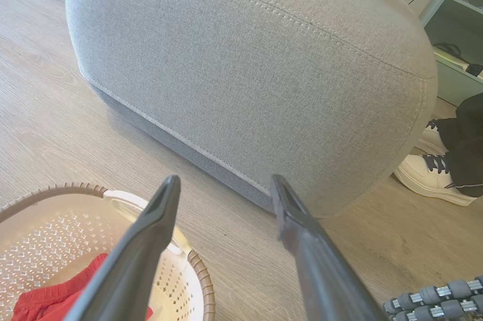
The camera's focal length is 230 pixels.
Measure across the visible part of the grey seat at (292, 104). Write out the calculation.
True size ≈ 51.7 cm
Edge pixels: (107, 104), (434, 104)
Apparent size = 434 - 107 = 327 px
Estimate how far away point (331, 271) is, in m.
0.062
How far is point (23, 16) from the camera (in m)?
0.742
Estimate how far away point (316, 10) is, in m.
0.235
